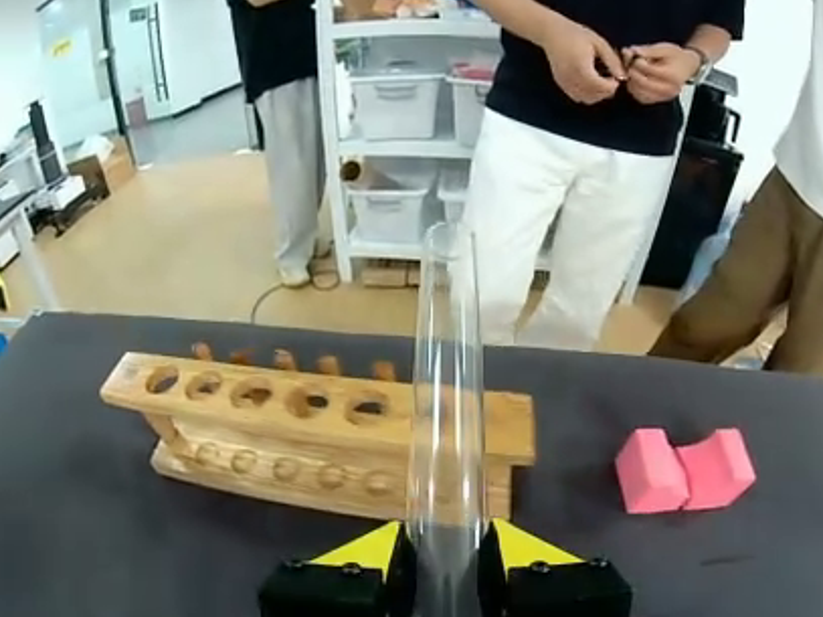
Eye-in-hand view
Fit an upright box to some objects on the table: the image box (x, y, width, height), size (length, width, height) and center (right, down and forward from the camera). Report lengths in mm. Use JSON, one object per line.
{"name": "pink foam block", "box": [615, 429, 75, 85], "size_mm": [45, 35, 38], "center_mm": [148, 101, 219]}

